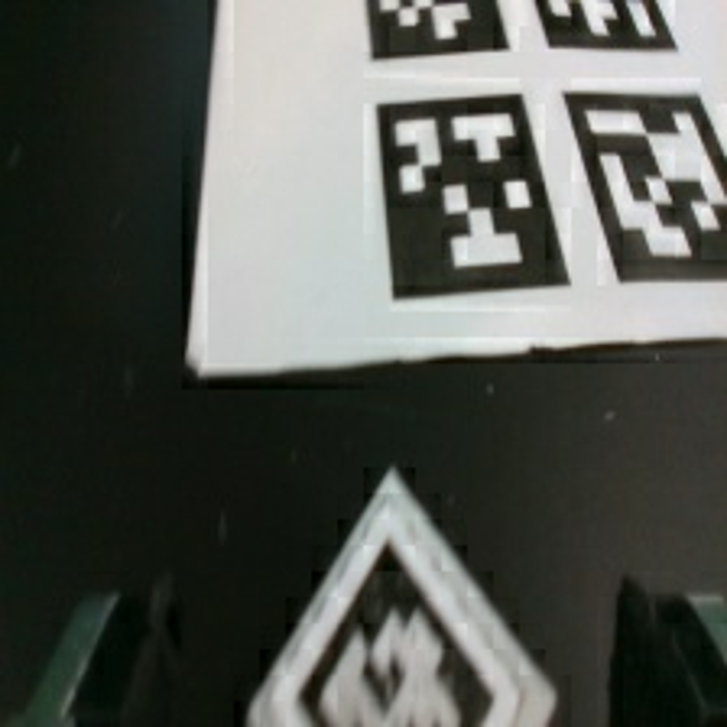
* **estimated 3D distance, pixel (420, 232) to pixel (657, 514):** 0.070 metres
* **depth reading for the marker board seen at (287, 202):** 0.147 metres
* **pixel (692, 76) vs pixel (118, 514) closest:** Pixel (118, 514)
